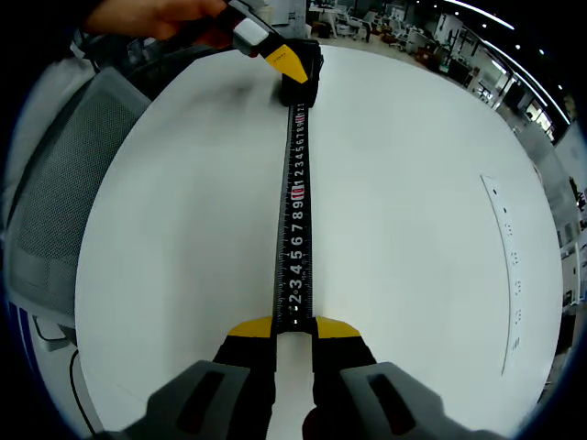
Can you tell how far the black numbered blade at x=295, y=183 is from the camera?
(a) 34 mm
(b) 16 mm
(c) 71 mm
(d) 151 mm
(d)
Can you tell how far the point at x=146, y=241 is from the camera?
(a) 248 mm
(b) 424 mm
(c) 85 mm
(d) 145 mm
(d)
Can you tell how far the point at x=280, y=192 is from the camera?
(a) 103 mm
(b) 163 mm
(b)
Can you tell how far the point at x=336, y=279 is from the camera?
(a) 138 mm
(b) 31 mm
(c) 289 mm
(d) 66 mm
(a)
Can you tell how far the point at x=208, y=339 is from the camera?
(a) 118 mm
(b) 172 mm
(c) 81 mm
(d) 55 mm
(a)
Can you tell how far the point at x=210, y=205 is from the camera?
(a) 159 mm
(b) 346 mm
(a)
